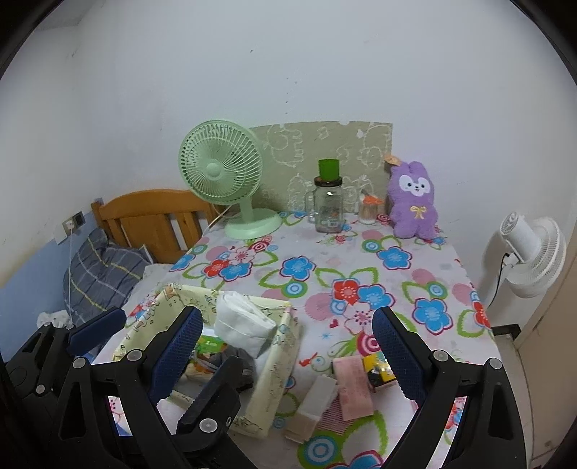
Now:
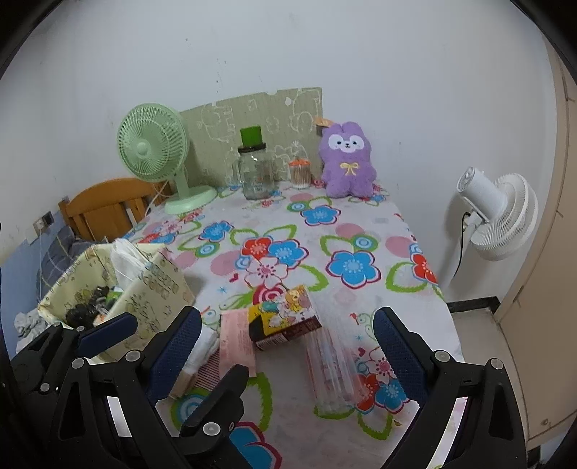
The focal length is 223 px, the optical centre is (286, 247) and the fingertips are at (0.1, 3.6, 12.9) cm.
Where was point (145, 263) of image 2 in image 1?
[269, 321]
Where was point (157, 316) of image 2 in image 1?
[284, 373]
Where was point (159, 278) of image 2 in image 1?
[288, 338]
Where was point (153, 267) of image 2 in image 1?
[286, 329]
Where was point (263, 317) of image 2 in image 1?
[381, 366]
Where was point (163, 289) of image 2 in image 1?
[289, 347]
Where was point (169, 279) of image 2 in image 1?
[292, 336]
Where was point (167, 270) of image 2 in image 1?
[292, 328]
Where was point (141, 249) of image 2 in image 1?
[255, 302]
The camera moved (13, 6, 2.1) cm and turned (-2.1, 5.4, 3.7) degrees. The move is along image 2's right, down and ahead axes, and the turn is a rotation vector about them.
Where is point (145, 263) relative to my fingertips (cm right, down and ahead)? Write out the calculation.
In image 1: (269, 321)
Lens distortion: too large to triangulate
Estimated depth ~ 22.5 cm
Right of the camera ~ -16.7 cm
Down from the camera ~ 1.9 cm
Offset = (right, down, depth) - fingertips = (-16.7, 1.9, 22.5) - (0.1, 3.6, 12.9) = (-16.8, -1.7, 9.6) cm
Would the fingertips close on that exact spot? no
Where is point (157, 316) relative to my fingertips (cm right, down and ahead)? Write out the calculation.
In image 1: (284, 373)
Lens distortion: too large to triangulate
Estimated depth ~ 21.1 cm
Right of the camera ~ -14.5 cm
Down from the camera ~ 7.8 cm
Offset = (right, down, depth) - fingertips = (-14.5, 7.8, 21.1) - (0.1, 3.6, 12.9) = (-14.6, 4.2, 8.2) cm
Would the fingertips close on that exact spot? no
